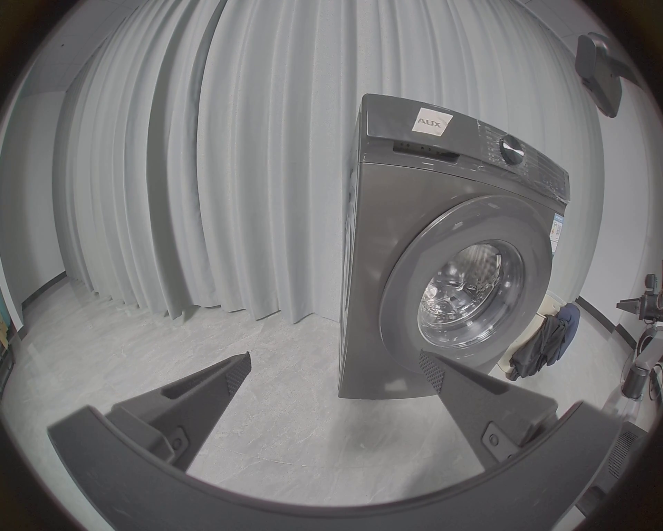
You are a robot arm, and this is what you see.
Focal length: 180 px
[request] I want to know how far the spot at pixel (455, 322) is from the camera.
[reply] ~0.467m
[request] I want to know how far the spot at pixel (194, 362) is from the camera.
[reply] ~0.621m
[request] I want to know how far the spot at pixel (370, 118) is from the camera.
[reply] ~0.231m
